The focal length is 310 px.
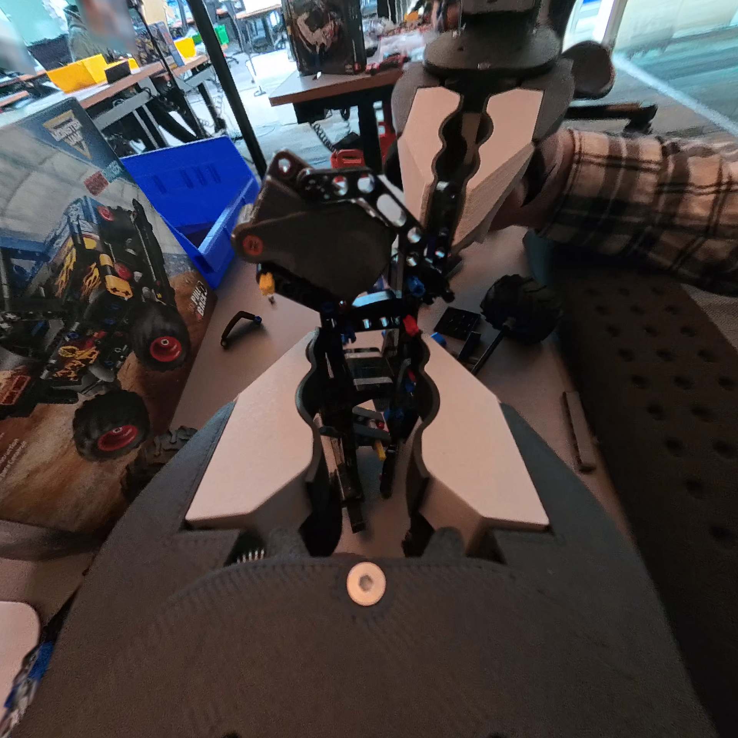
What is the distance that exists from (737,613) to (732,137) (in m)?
2.731

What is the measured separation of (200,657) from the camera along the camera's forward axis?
0.137ft

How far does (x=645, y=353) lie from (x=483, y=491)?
0.704ft

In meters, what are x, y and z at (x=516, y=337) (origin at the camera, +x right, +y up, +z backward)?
(0.118, 0.025, -0.248)

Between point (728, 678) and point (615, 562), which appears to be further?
point (728, 678)

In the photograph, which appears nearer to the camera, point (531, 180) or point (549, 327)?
point (531, 180)

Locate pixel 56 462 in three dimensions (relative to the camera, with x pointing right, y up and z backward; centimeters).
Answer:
(-18.2, -5.4, -18.0)

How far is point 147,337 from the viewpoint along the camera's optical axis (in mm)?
255

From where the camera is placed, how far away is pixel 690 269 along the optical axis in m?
0.222

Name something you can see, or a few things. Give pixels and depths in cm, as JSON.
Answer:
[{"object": "black perforated mat", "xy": [639, 380], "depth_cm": 19.6}, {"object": "toy truck box", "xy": [80, 280], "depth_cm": 20.7}, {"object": "blue bin", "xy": [191, 190], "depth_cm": 47.1}, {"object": "axle", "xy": [487, 354], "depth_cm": 23.4}, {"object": "grey motor block", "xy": [318, 247], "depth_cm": 9.3}, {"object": "plaid sleeve", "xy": [639, 206], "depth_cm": 21.1}]

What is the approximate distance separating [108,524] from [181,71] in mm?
3255

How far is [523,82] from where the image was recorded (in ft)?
0.520

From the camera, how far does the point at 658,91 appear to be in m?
2.177

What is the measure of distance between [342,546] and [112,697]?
6.50 inches

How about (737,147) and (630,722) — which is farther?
(737,147)

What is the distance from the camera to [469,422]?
85 millimetres

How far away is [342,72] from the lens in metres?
1.252

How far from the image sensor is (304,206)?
0.289ft
